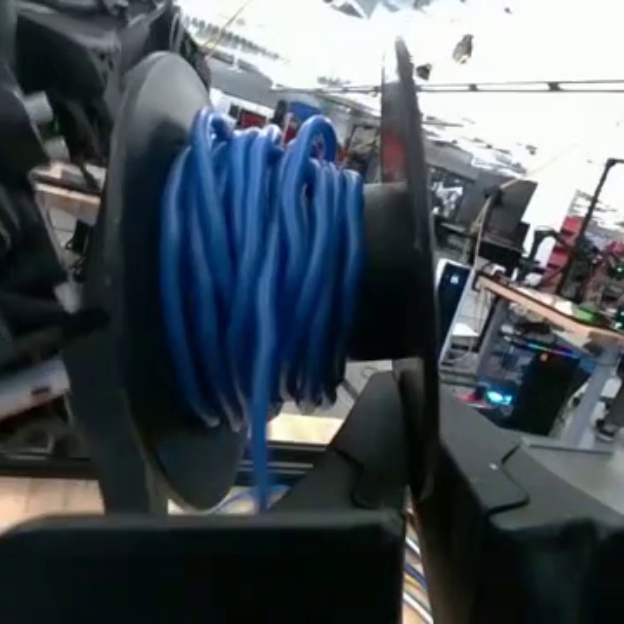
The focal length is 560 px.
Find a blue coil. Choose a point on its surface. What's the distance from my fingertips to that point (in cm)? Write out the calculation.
Where the fingertips would meet: pixel (403, 400), depth ≈ 10.9 cm
Blue coil: pixel (259, 260), depth ≈ 10.6 cm
Ahead = object depth - fingertip depth = 10.6 - 10.9 = -0.3 cm
Right of the fingertips ≈ -2.8 cm
Down from the fingertips ≈ -2.7 cm
Straight-line distance = √(ahead² + right² + down²) = √((-0.3)² + (-2.8)² + (-2.7)²) = 3.9 cm
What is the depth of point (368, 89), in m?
5.116
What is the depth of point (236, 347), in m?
0.107
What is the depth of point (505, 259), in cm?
361.4
